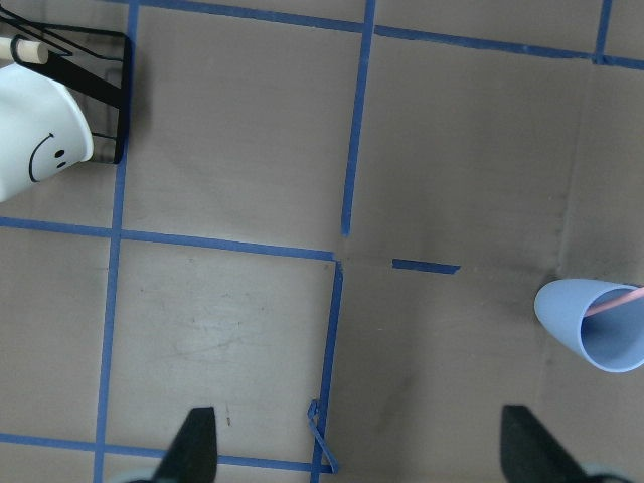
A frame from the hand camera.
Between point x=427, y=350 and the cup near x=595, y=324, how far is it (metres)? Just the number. 0.175
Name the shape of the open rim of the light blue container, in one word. Round
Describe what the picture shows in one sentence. A view from above of a grey-beige surface marked with a grid of blue tape, with a light blue cup holding a pink stick on the right, a white object with a smiling face beside a black rack at the upper left, and dark gripper fingers at the bottom.
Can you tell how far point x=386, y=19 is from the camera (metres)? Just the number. 0.481
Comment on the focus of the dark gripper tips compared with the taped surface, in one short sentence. The gripper tips are blurry, while the taped surface is fairly sharp.
